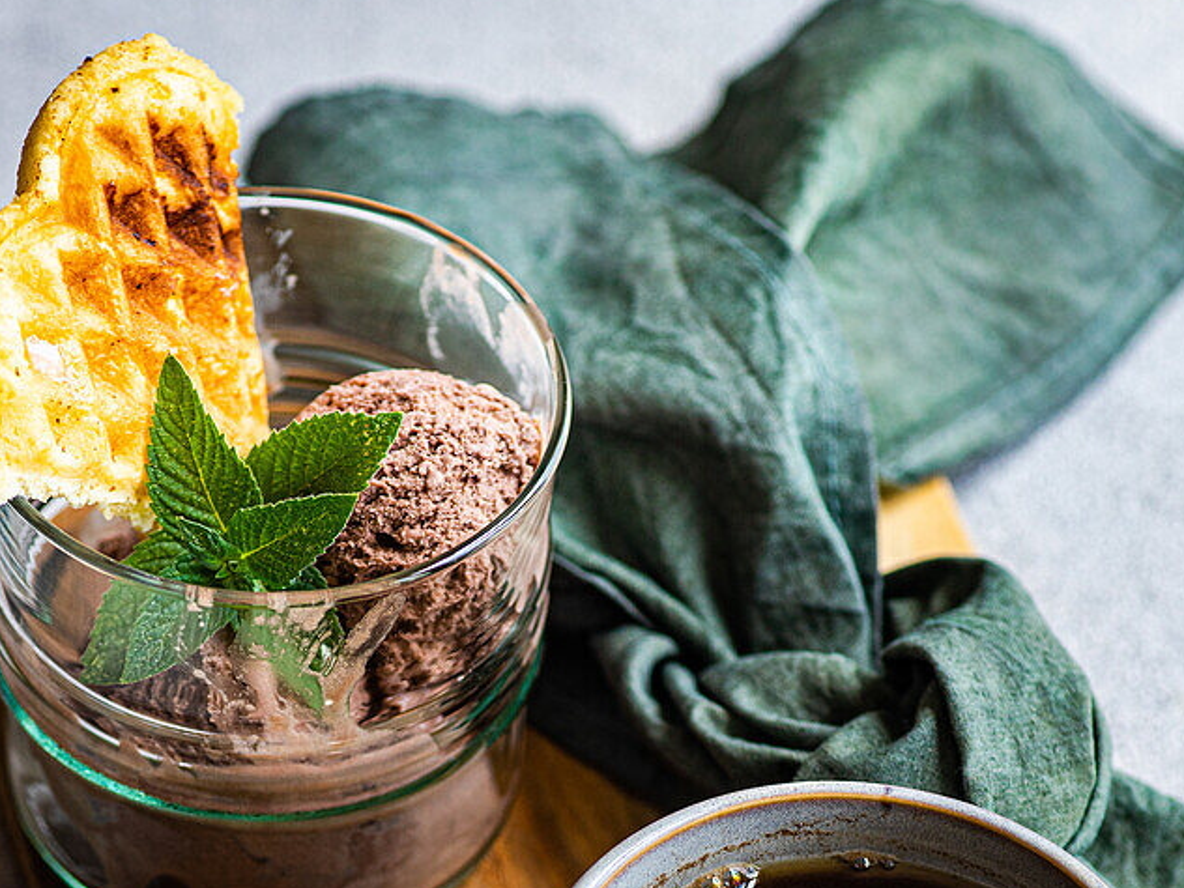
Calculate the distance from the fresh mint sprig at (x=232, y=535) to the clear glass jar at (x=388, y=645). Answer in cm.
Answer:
2.8 centimeters
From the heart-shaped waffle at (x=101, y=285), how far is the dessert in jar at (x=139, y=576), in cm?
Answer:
4.8 centimeters
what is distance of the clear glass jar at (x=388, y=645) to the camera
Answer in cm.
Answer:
43.4 centimeters
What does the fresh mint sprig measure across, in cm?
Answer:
4.9 centimeters
